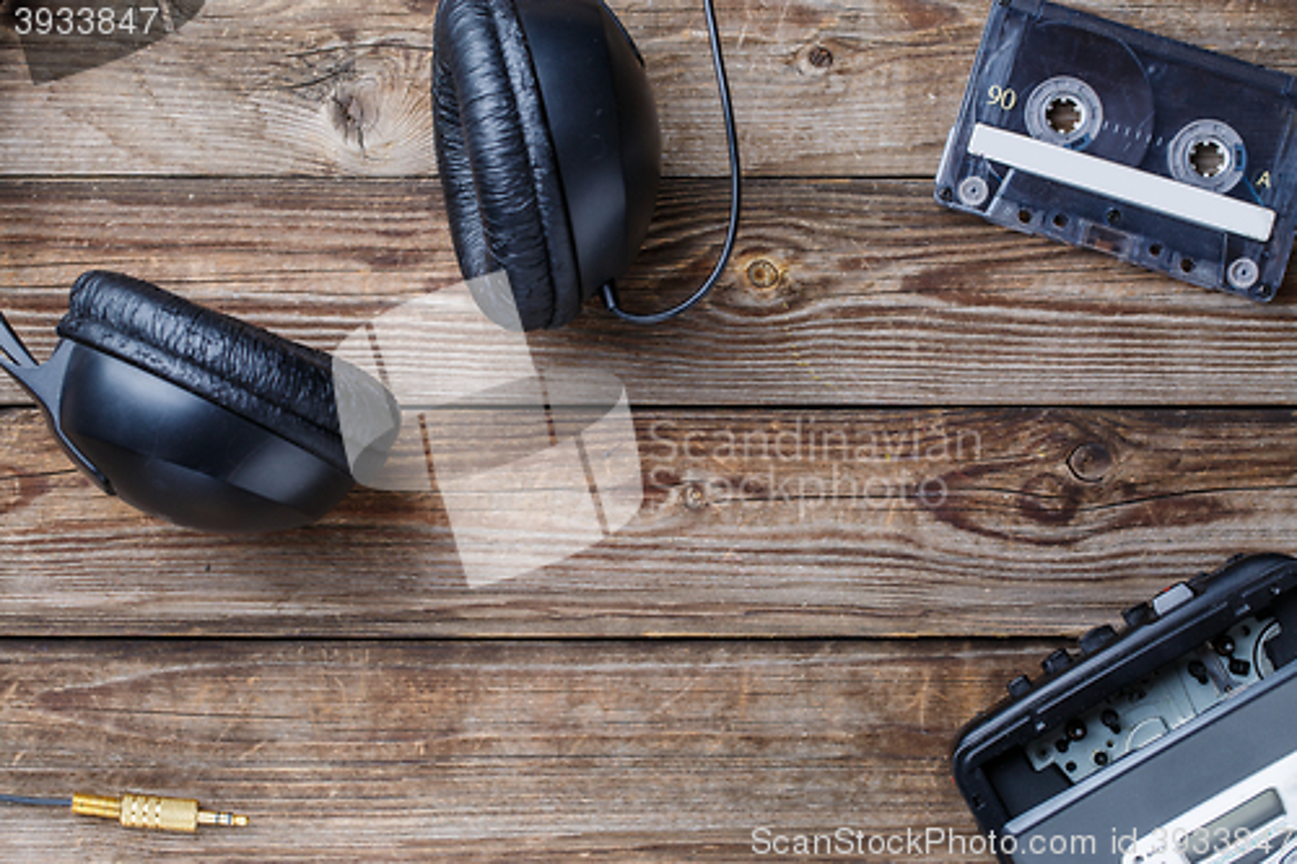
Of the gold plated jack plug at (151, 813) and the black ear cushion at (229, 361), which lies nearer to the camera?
The black ear cushion is closer.

